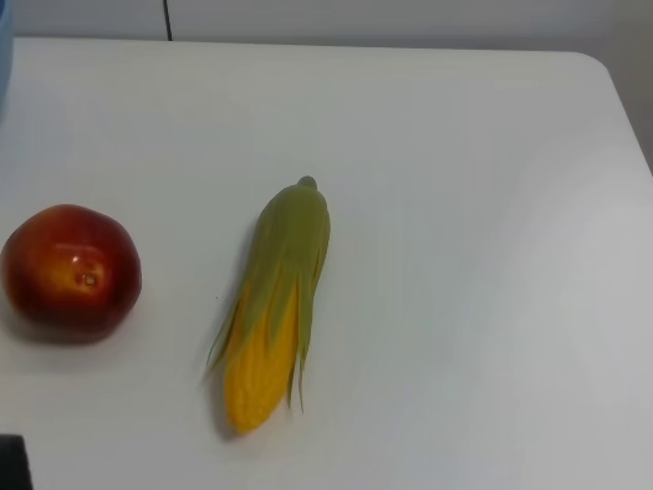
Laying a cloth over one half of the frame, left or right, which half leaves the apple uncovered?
right

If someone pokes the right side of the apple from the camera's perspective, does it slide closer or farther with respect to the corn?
farther

